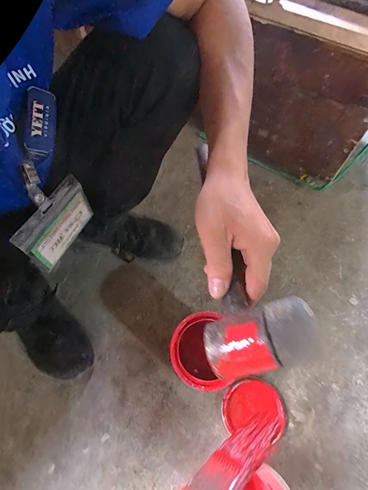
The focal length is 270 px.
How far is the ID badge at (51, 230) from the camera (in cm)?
32.2
